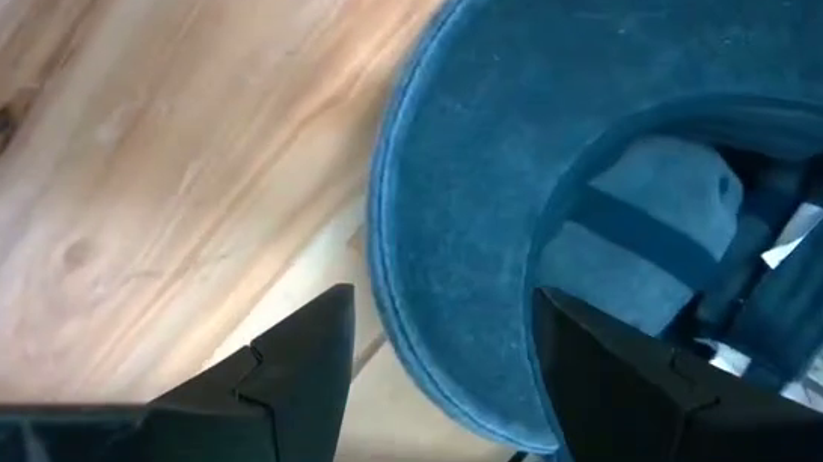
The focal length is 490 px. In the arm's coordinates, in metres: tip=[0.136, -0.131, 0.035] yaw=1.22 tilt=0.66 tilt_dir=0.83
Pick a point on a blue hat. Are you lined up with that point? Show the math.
Blue hat: at (621, 176)
Where the gripper would land if it went straight down: (327, 209)
Gap right in the picture ~ 0.113 m
Gap up in the picture ~ -0.013 m (measured parallel to the ground, though from here the point appears above the landing spot)
Picture right, in the arm's axes = (cos(yaw), sin(yaw)) = (cos(1.22), sin(1.22)) = (0.344, 0.939)
Picture up, in the arm's axes = (-sin(yaw), cos(yaw)) = (-0.939, 0.344)
Move = gap right * picture right + gap up * picture up = 0.113 * (0.344, 0.939) + (-0.013) * (-0.939, 0.344) = (0.051, 0.102) m
Goal = tip + move = (0.136, -0.131) + (0.051, 0.102) = (0.187, -0.029) m
Distance to move = sqrt(0.051**2 + 0.102**2) = 0.114 m
Lined up (within 0.02 m)? 0.114 >= 0.02, so no
